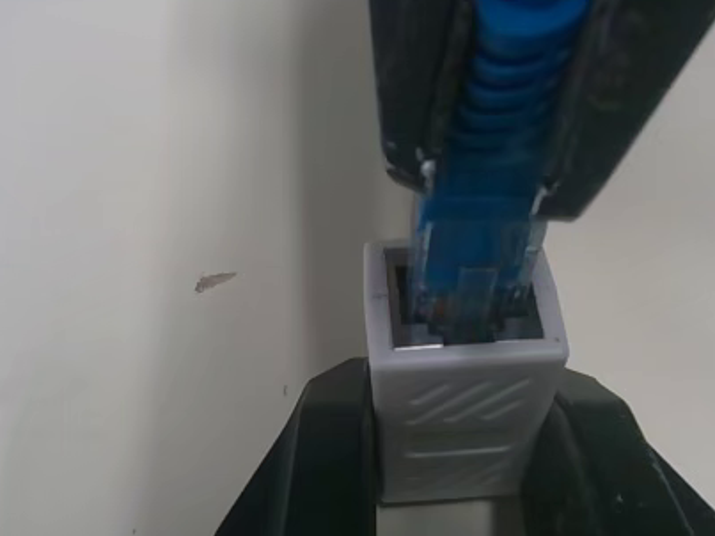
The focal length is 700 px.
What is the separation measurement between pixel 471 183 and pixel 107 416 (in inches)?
2.64

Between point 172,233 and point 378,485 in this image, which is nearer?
point 378,485

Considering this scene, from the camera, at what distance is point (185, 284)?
113mm

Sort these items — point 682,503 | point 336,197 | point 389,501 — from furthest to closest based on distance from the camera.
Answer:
point 336,197
point 389,501
point 682,503

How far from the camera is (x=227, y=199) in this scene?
12.3cm

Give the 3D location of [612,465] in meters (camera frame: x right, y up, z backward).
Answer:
(0.025, -0.019, -0.066)

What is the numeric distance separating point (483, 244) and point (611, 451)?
0.082ft

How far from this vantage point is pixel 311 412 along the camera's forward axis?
7.5cm

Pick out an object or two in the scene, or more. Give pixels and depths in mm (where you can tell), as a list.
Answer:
- blue cable [502,157]
- white coupler [463,380]: 72 mm

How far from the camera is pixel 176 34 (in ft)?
0.497

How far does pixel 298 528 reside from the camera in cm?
6.2

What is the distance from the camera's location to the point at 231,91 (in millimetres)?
140

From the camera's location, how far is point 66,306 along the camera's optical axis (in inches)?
4.40

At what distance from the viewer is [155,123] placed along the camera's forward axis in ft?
0.445

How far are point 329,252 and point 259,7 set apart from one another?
6.9 centimetres

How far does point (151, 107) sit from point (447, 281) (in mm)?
92

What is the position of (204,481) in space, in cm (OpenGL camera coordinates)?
(-2.1, -2.9, -9.5)

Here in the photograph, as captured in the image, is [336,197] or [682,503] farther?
[336,197]
